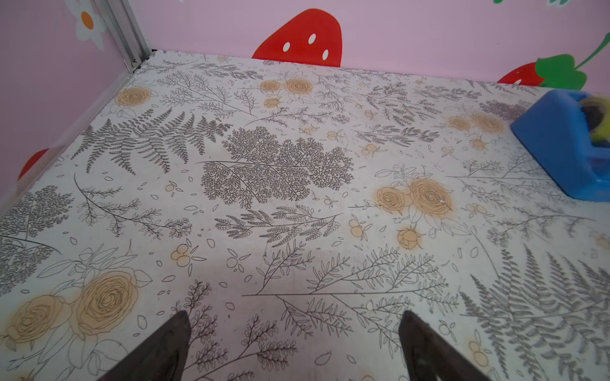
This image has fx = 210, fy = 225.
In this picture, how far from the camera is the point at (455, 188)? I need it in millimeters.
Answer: Roughly 212 mm.
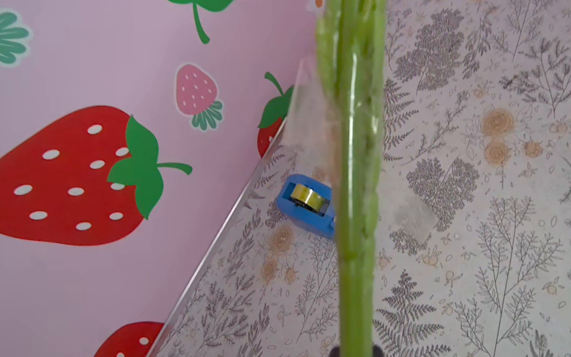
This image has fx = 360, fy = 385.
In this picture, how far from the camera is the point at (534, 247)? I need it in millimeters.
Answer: Roughly 318 mm.
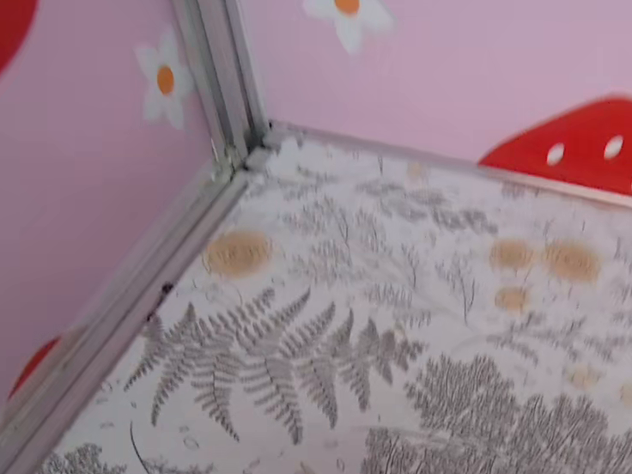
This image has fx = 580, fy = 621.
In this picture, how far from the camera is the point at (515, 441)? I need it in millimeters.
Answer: Roughly 258 mm.
